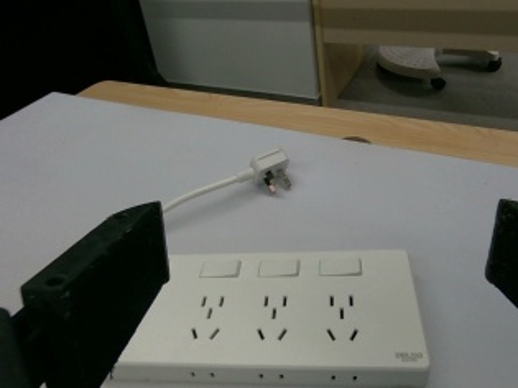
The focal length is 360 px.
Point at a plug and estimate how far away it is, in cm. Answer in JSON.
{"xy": [270, 163], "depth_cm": 34.6}
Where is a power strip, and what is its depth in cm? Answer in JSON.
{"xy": [260, 318], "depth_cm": 23.3}
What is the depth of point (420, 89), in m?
1.78
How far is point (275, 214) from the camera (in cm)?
33.8
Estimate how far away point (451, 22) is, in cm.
125.6
